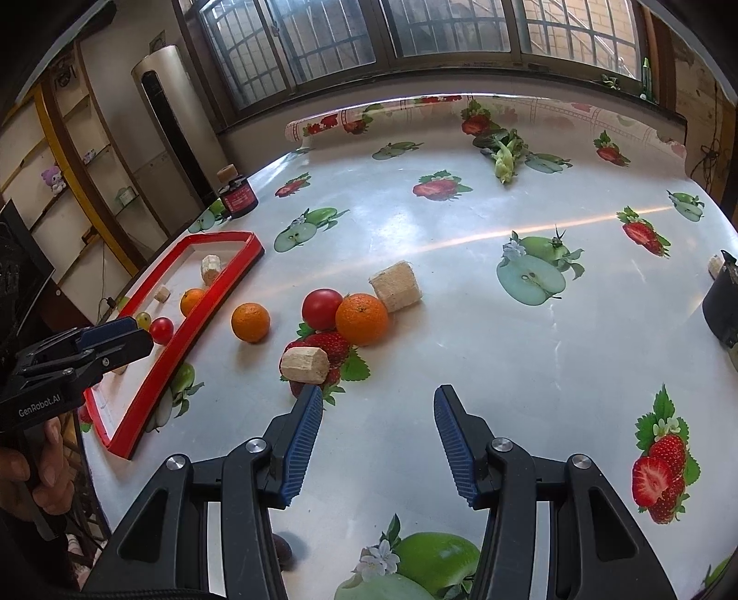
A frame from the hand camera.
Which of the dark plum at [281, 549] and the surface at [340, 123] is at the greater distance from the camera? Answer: The surface at [340, 123].
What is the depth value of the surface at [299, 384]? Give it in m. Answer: Around 0.198 m.
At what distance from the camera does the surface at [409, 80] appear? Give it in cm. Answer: Around 95.1 cm.
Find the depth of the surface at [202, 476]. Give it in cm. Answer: Around 6.3 cm.
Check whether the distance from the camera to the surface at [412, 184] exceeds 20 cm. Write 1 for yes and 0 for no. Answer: 1
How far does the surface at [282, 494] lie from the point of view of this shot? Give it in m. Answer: Around 0.063 m.
